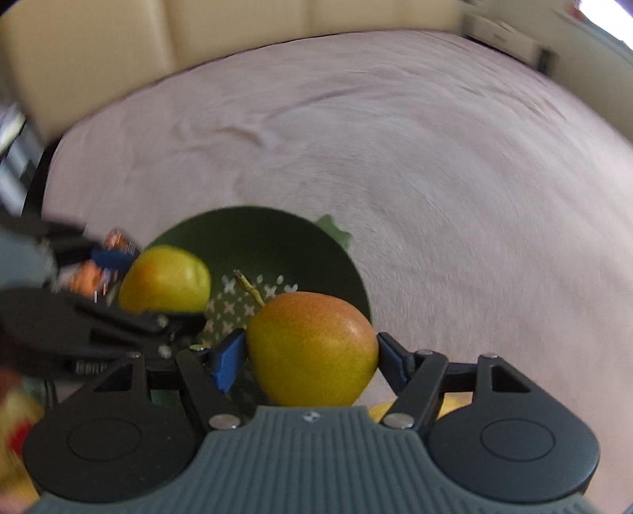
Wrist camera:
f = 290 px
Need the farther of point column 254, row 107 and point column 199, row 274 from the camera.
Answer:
Point column 254, row 107
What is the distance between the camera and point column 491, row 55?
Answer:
33.4 inches
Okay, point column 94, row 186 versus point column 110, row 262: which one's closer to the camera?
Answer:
Point column 110, row 262
